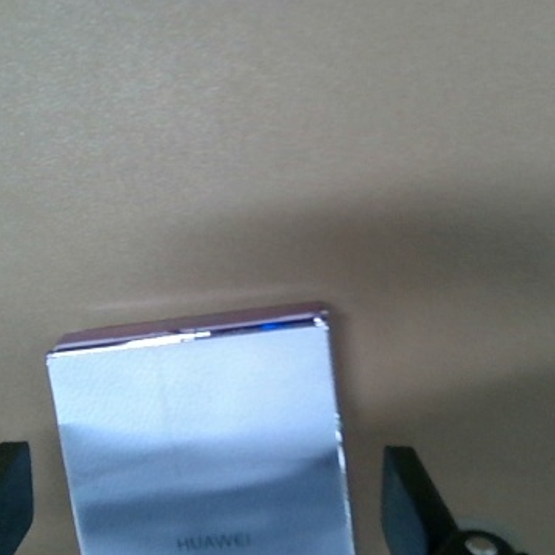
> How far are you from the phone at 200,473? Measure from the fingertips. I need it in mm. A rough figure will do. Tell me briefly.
The gap from the gripper tips to the phone at 200,473 is around 9 mm.
